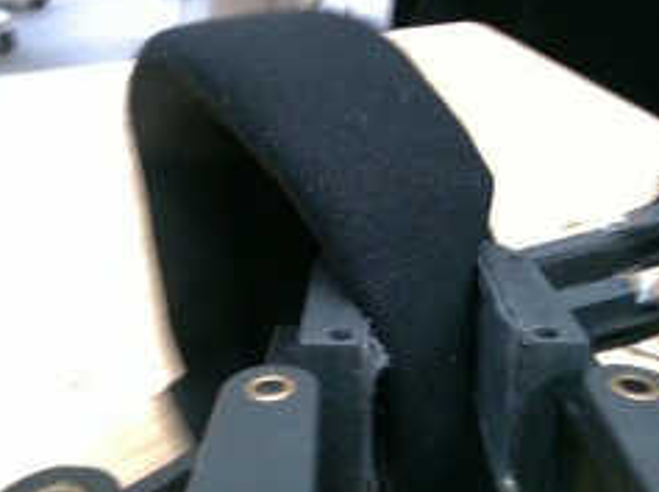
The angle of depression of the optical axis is 39 degrees.
